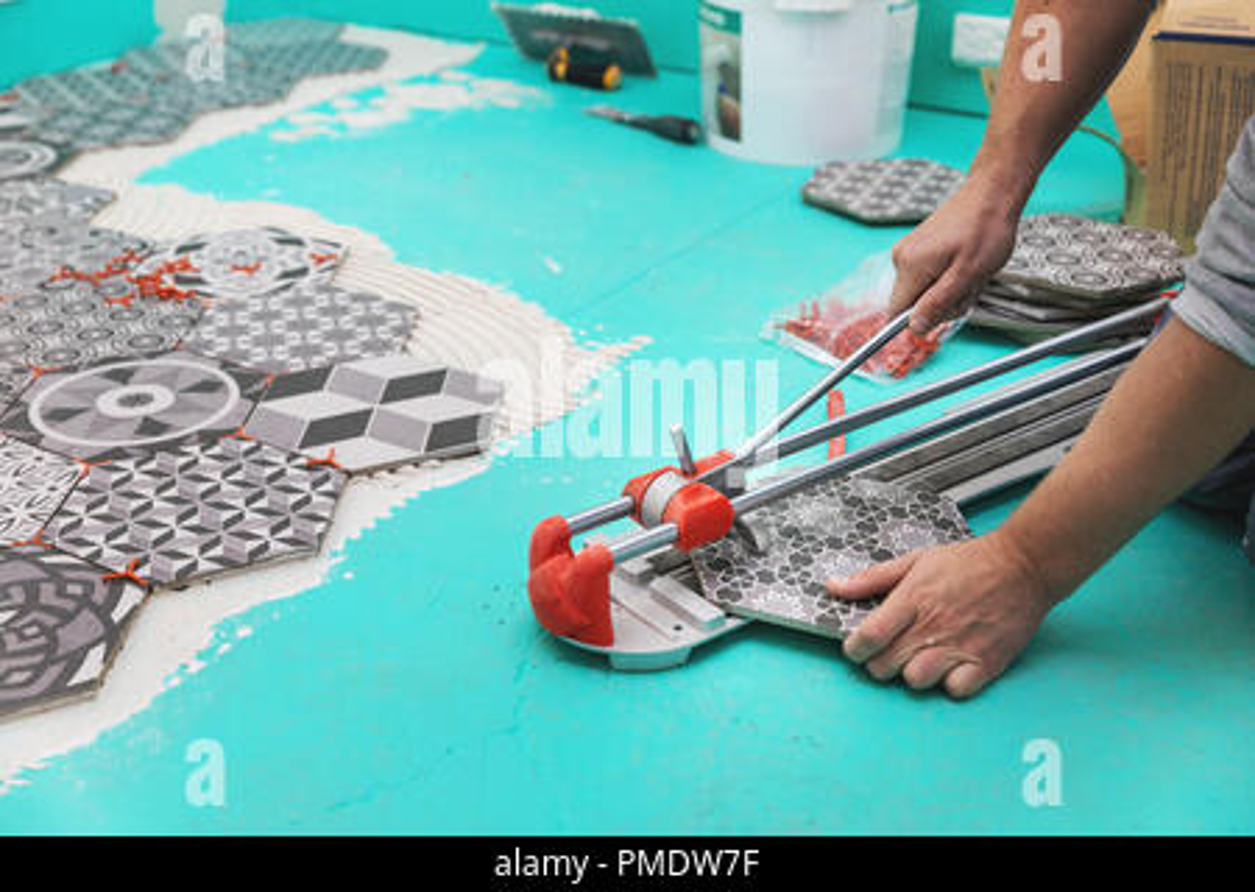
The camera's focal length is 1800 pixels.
Question: What's the depth to the screwdriver at (x=653, y=124)?
Answer: 2.24 m.

